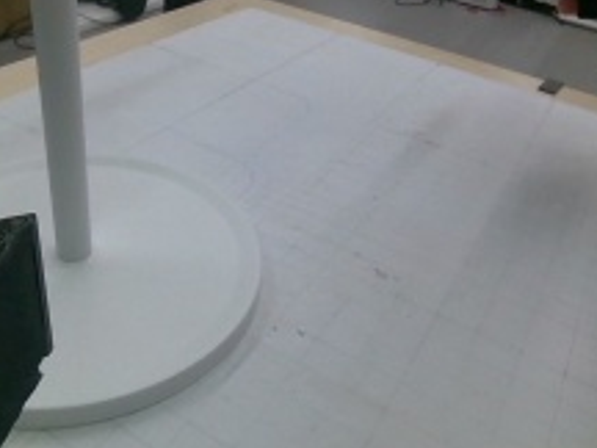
ok so the spot at (x=402, y=203) and the spot at (x=451, y=383), which one is further away from the camera in this shot
The spot at (x=402, y=203)
Checking: how far is the spot at (x=374, y=319) from my camera right now in inches? No need to be exact.
Roughly 13 inches
What is the distance between the spot at (x=84, y=374) and the spot at (x=402, y=203), measured point to point in inches? No need to be exact.
Roughly 10 inches
What's the depth of the spot at (x=40, y=134) in this frame in inches? No need to be exact.
Roughly 17 inches
How far is the spot at (x=474, y=51) from me, looking through this camera in inches? No need to be exact.
Roughly 103 inches
